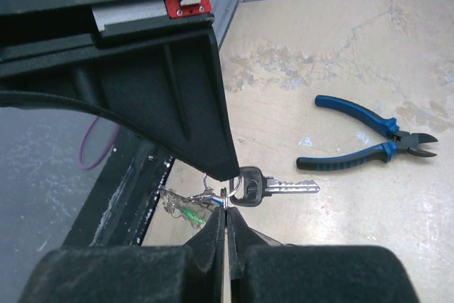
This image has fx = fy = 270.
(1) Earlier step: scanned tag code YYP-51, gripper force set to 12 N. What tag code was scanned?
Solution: The scanned tag code was YYP-51.
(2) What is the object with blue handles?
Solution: It is a pair of cutting pliers.
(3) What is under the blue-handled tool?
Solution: A worn, pale surface
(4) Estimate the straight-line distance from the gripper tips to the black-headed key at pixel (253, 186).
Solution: The black-headed key at pixel (253, 186) is located 2.4 centimetres from the end effector's fingertips.
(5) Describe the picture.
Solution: A black gripper is over a bunch of keys on a worn, pale surface, with blue-handled cutting pliers lying to the right.
